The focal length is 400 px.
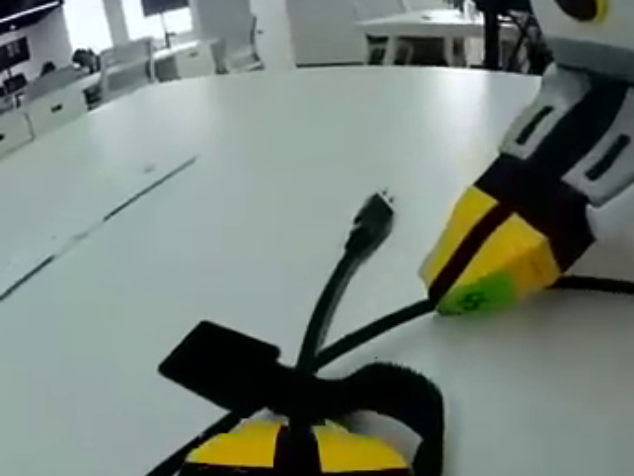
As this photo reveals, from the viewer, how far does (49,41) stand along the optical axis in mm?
6183

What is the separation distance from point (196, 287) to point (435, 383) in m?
0.13

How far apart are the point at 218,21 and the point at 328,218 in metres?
4.50

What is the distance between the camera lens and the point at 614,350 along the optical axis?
12.8 cm

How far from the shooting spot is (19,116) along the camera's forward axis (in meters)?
1.64

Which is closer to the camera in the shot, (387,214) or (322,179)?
(387,214)

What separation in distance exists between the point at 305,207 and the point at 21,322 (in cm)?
20.3

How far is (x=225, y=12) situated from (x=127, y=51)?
2.12m

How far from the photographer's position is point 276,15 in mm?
4025

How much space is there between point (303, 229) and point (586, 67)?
0.18m

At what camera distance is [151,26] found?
17.791 ft

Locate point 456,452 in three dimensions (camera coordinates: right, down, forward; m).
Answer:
(0.048, 0.071, 0.111)

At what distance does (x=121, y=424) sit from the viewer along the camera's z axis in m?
0.13

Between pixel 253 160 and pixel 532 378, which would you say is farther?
pixel 253 160

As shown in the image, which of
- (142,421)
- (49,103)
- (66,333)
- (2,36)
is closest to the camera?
(142,421)

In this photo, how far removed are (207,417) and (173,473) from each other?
26mm

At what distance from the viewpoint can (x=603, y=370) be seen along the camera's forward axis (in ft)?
0.40

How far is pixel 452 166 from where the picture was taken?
0.28 metres

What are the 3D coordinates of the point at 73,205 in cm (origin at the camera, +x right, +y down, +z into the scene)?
(-23.5, -3.2, 32.7)

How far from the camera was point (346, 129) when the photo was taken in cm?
38.1

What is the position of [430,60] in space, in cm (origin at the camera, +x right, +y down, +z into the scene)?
(71.4, -108.4, 217.2)

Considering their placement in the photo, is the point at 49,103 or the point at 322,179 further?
the point at 49,103

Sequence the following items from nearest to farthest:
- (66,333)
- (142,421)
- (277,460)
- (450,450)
(277,460) → (450,450) → (142,421) → (66,333)
